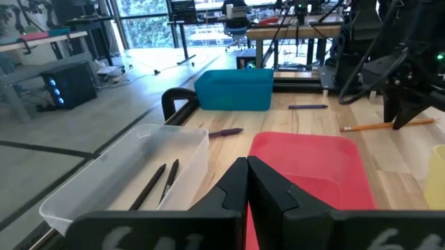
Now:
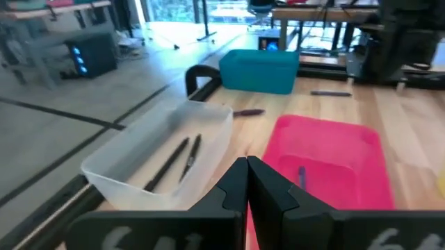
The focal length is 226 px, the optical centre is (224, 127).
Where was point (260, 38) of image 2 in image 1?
[238, 58]
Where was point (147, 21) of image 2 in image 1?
[126, 48]
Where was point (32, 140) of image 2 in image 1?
[3, 180]
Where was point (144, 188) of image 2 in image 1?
hidden
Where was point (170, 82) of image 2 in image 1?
[152, 107]
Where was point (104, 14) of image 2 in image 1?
[81, 44]
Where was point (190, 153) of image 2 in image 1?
[167, 180]
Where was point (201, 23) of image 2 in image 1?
[181, 47]
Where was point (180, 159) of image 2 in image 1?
[156, 189]
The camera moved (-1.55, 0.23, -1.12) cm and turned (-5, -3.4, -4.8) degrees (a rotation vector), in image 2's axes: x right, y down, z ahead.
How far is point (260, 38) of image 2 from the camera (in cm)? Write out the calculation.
Match in image 1: (238, 58)
Lens distortion: small
Corrected for the turn = (238, 58) rotated by (5, 3.4, 4.8) degrees = (259, 37)
Disparity in x = 259 - 260 = -1 px, too small to triangulate
Depth by eye ≈ 253.5 cm
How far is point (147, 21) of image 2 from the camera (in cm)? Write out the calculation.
Match in image 1: (126, 48)
Lens distortion: small
Corrected for the turn = (126, 48) rotated by (5, 3.4, 4.8) degrees = (146, 20)
Disparity in x = 146 - 147 = -1 px, too small to triangulate
Depth by eye ≈ 478.9 cm
